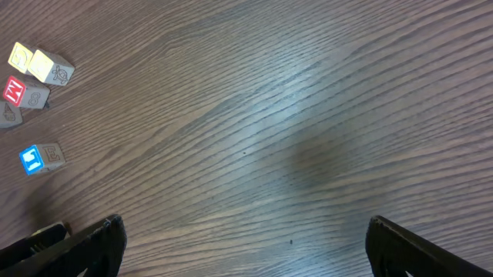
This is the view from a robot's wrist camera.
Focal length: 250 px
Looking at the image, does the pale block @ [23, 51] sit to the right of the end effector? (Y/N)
N
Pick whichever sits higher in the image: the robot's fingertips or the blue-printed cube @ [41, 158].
the blue-printed cube @ [41, 158]
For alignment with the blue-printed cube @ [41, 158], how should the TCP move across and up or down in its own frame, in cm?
left: 25.2 centimetres / down: 7.9 centimetres
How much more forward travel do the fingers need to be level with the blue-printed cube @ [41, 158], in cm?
19.5 centimetres
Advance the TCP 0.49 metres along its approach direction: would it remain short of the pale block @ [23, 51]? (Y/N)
N
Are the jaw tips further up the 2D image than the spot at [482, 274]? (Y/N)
Y
